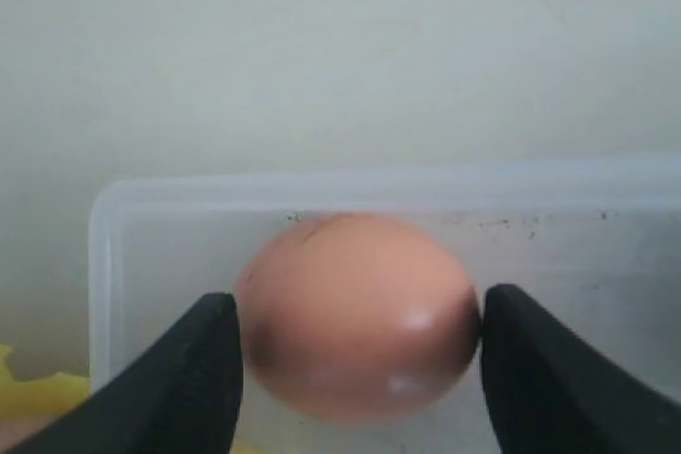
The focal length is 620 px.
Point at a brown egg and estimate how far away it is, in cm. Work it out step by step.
Location: (360, 312)
Edge pixels: (346, 214), (371, 420)
Span in the image = √((371 - 346)² + (420 - 214)²) = 208 px
Real span ≈ 3.9 cm
Distance from the camera = focal length · real span / span in the image = 620 · 3.9 / 208 = 11.6 cm
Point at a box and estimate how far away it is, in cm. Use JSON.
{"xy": [634, 249], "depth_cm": 13.8}
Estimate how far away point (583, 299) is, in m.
0.143
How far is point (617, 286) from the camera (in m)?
0.140
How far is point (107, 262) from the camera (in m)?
0.217
